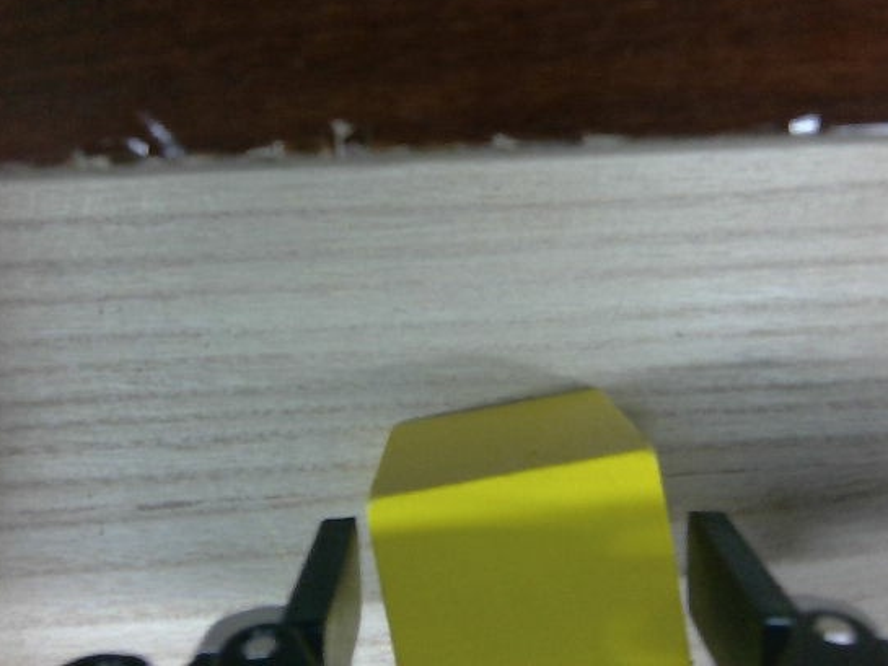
Tell me the sideways offset of the block @ (520, 534) relative to the end effector. Report lengths in centimetres. Count right as positive.
Answer:
-0.3
The block @ (520, 534): does the gripper go up or down in its camera picture to point straight at it?
Answer:
up
Could you estimate how far the block @ (520, 534) is from the camera? Report lengths in centimetres.
Answer:
12.4
